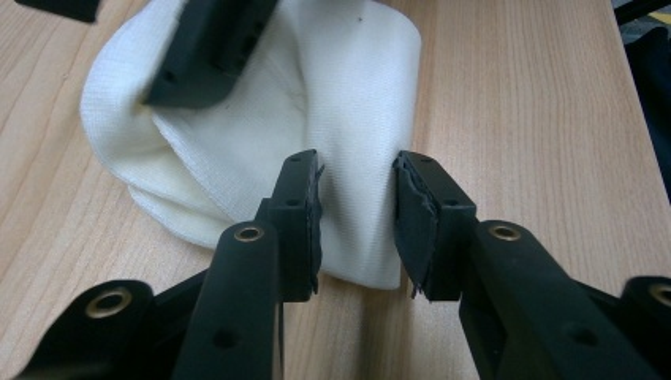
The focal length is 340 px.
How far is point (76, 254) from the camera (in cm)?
10.9
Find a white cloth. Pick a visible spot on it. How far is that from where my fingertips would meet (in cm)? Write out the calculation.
Where the fingertips would meet: at (366, 196), depth ≈ 11.2 cm
White cloth: at (322, 97), depth ≈ 10.0 cm
Ahead = object depth − fingertip depth = 10.0 − 11.2 = -1.2 cm
Right of the fingertips ≈ -1.4 cm
Down from the fingertips ≈ -2.9 cm
Distance = √(ahead² + right² + down²) = √((-1.2)² + (-1.4)² + (-2.9)²) = 3.4 cm
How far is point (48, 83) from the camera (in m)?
0.143
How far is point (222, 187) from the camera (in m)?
0.087
